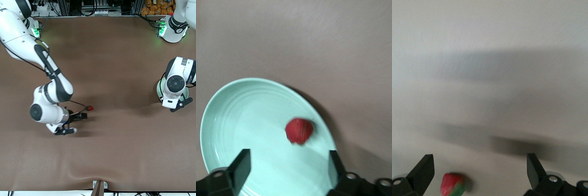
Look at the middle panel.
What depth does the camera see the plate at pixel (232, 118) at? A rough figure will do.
25 cm
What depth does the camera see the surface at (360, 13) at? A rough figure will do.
17 cm
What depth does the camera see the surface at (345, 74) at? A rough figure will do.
19 cm
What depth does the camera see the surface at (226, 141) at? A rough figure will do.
26 cm
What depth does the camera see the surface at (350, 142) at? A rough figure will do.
20 cm
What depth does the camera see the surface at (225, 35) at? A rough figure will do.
24 cm
